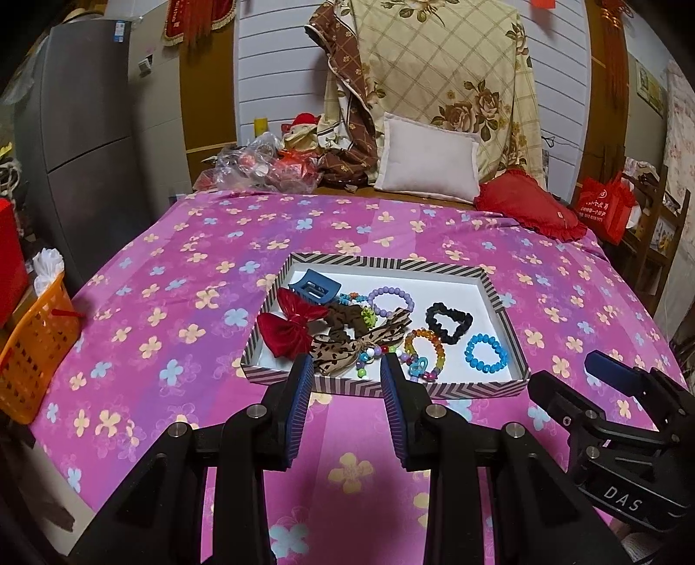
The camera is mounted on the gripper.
Out of the pink bedspread @ 174,313 and the leopard bow @ 348,346, which one is the farther away? Reply in plain English. The pink bedspread is the more distant one.
Is the tray @ 495,302 farther from the camera than the point at 349,447, or is it the other way around? Reply in plain English. The tray @ 495,302, it's more distant.
Quick one: depth of the point at 247,202? Reply in plain English. 73.9 cm from the camera.
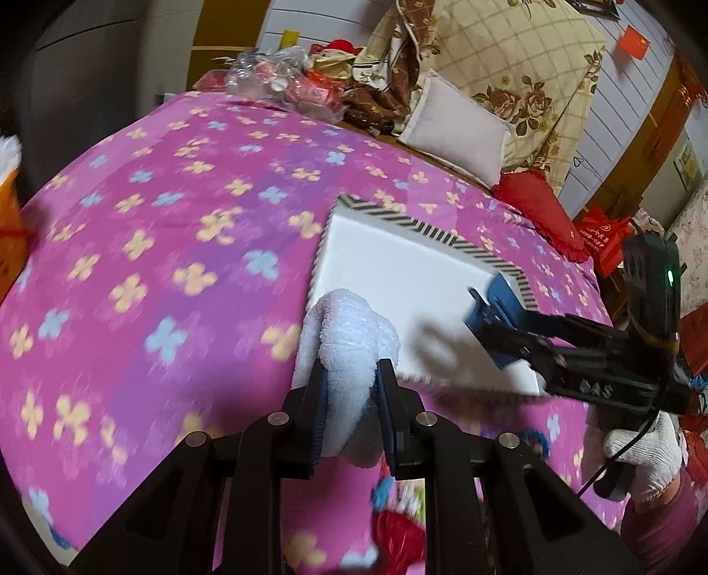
Out of the point at 148,204 and the point at 330,396, which one is the farther away? Reply in plain English. The point at 148,204 is the more distant one.
Is the point at 357,277 farther from the camera than the white towel @ 350,341, or is it the other way around? Reply in plain English. The point at 357,277, it's more distant.
Quick one: depth of the point at 413,334? Reply in plain English. 28.5 cm from the camera.
